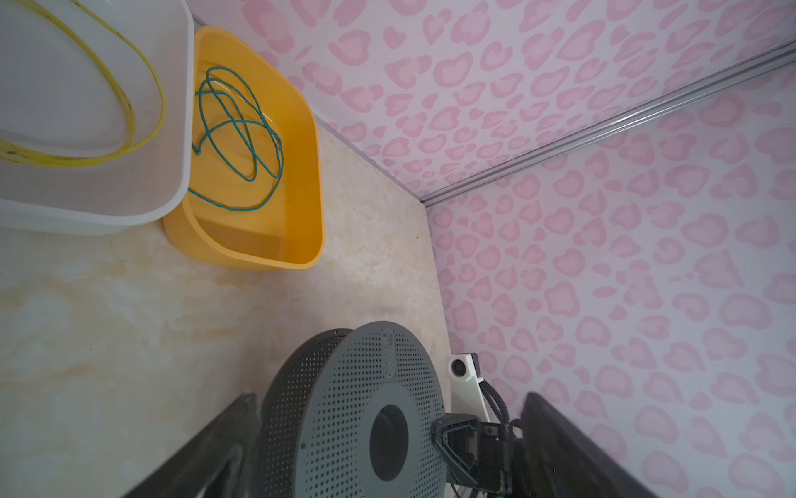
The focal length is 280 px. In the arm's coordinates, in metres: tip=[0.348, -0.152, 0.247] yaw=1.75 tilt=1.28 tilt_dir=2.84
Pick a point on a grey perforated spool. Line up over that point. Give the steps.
Grey perforated spool: pixel (377, 372)
Going straight down, the gripper lands at: (107, 426)
Offset right in the image ≈ 0.143 m
Offset up in the image ≈ 0.040 m
Image right, in the arm's axes = (cos(yaw), sin(yaw)) = (cos(1.75), sin(1.75)) = (-0.178, 0.984)
Image up, in the arm's axes = (-sin(yaw), cos(yaw)) = (-0.984, -0.178)
Move = offset right · image right + offset up · image up = 0.143 · (-0.178, 0.984) + 0.040 · (-0.984, -0.178) = (-0.065, 0.134) m
Goal = tip + move = (0.348, -0.152) + (-0.065, 0.134) = (0.283, -0.018) m
Length of the move = √((-0.065)² + 0.134²) = 0.149 m
Lined up to begin with (within 0.02 m)? 0.149 ≥ 0.02, so no
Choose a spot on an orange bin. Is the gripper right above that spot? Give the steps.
Orange bin: pixel (272, 237)
Going straight down, the gripper lands at: (107, 426)
Offset right in the image ≈ 0.086 m
Offset up in the image ≈ 0.199 m
Image right, in the arm's axes = (cos(yaw), sin(yaw)) = (cos(1.75), sin(1.75)) = (-0.178, 0.984)
Image up, in the arm's axes = (-sin(yaw), cos(yaw)) = (-0.984, -0.178)
Move = offset right · image right + offset up · image up = 0.086 · (-0.178, 0.984) + 0.199 · (-0.984, -0.178) = (-0.211, 0.049) m
Goal = tip + move = (0.348, -0.152) + (-0.211, 0.049) = (0.137, -0.103) m
Length of the move = √((-0.211)² + 0.049²) = 0.217 m
Lined up (within 0.02 m)? 0.217 ≥ 0.02, so no
